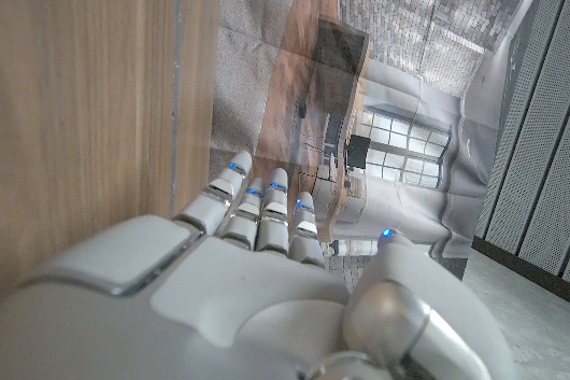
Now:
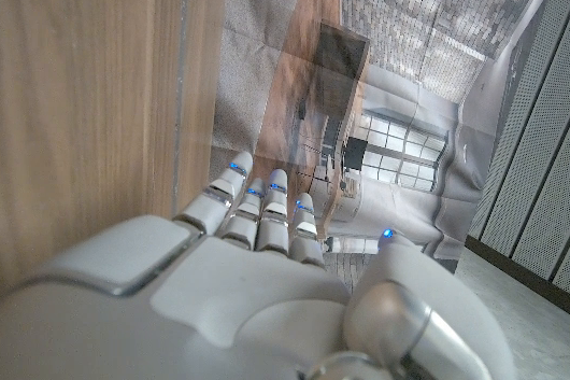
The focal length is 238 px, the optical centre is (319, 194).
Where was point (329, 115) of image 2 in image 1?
[330, 113]
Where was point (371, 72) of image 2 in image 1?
[371, 67]
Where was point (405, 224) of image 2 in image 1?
[412, 223]
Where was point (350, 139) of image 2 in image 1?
[352, 137]
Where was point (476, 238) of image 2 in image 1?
[481, 236]
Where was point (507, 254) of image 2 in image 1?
[513, 252]
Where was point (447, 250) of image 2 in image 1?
[456, 248]
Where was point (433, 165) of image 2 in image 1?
[438, 160]
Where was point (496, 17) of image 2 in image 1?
[493, 10]
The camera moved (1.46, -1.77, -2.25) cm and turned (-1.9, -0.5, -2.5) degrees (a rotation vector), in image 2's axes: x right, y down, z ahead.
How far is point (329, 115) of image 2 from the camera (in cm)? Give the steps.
Match in image 1: (330, 113)
Lens distortion: small, but non-square pixels can throw off triangulation
Depth by eye ≈ 58.9 cm
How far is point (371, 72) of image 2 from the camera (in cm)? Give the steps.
Match in image 1: (371, 67)
Lens distortion: small, but non-square pixels can throw off triangulation
Depth by eye ≈ 57.8 cm
